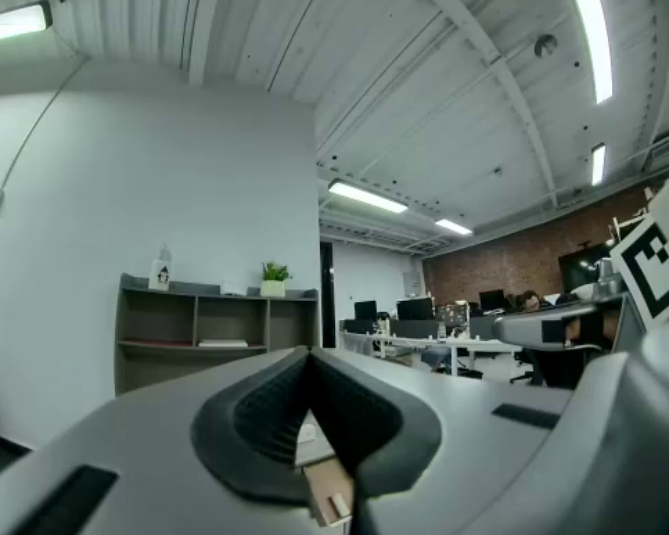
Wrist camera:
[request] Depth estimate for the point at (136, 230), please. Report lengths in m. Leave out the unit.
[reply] 0.683
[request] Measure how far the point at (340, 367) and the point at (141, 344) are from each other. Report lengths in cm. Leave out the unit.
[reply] 86.6
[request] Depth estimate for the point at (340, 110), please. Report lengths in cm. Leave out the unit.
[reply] 157.6
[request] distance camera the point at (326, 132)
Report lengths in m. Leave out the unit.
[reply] 1.826
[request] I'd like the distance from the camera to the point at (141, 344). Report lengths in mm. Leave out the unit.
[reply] 553
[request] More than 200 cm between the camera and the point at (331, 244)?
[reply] yes
